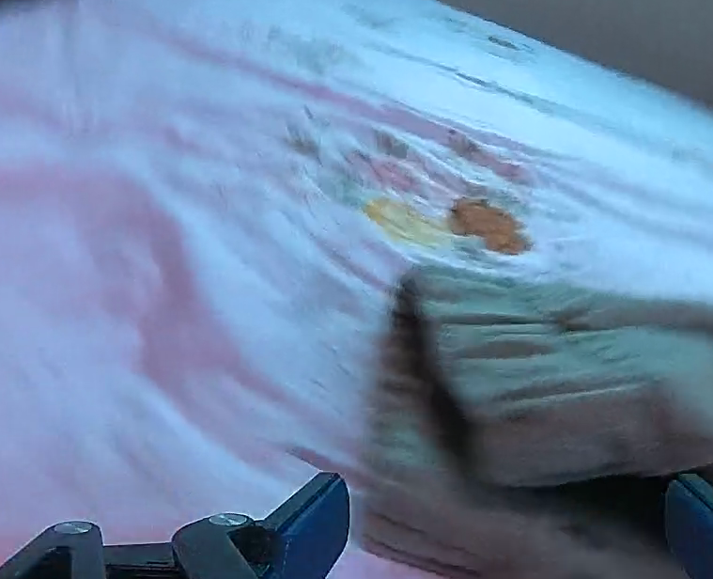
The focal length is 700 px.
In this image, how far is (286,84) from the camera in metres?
0.545

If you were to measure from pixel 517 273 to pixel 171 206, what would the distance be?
0.209m

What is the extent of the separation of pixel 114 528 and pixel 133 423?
0.140ft

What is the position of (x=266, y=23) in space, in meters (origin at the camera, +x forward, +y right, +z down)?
(0.670, -0.099, -0.263)

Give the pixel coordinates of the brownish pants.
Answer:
(559, 393)

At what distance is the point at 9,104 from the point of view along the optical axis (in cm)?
35.4

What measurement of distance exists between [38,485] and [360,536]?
0.317 feet

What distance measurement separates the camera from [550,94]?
86.1 cm

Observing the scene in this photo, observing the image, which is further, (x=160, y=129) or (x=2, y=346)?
(x=160, y=129)

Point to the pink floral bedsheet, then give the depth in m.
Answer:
(42, 252), 0.267 m

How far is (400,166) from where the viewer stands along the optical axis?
0.492 meters

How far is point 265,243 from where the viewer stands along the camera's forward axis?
33.7 cm

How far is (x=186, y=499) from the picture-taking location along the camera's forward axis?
193mm

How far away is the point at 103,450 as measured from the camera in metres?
0.198

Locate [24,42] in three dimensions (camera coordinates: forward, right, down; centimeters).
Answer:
(43.5, -24.0, -16.9)

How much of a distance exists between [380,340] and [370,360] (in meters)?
0.016

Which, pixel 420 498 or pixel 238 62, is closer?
pixel 420 498

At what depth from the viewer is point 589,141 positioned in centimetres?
71.8

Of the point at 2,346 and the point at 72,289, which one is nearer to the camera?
the point at 2,346
